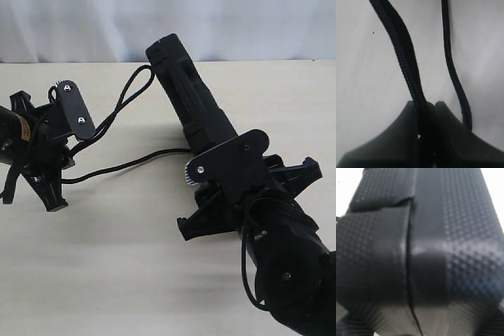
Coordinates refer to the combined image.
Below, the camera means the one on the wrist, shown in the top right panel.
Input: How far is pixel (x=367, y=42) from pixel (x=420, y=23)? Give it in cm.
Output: 8.8 cm
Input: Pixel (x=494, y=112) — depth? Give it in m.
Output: 0.182 m
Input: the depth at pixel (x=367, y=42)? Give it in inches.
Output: 10.2 in
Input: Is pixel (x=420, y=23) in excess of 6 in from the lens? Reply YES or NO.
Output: YES
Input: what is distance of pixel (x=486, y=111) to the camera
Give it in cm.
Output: 18.6 cm
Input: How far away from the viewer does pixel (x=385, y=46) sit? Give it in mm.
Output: 244 mm
